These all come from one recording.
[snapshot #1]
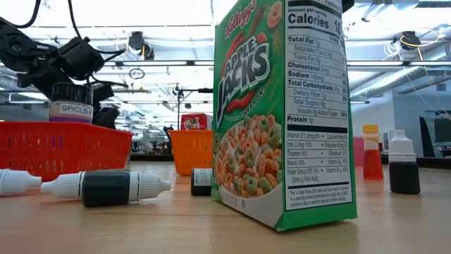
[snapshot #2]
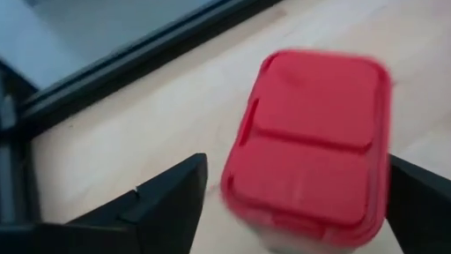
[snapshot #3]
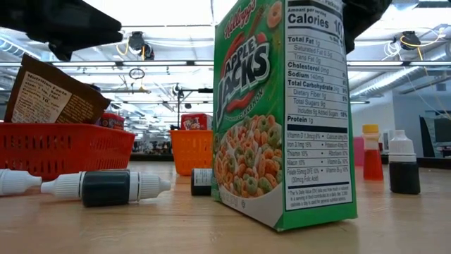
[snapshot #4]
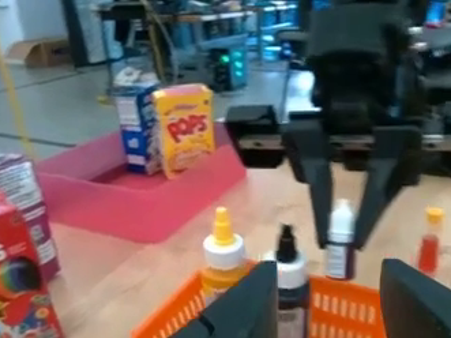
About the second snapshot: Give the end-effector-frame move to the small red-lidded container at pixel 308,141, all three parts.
Right by 0.004 metres, up by 0.016 metres, back by 0.016 metres

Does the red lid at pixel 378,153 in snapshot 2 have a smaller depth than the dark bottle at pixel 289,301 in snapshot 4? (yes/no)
Yes

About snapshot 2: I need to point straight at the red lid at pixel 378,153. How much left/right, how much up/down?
Right by 0.025 metres, up by 0.015 metres

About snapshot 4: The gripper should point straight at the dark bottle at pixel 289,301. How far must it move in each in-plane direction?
Left by 0.008 metres, down by 0.101 metres

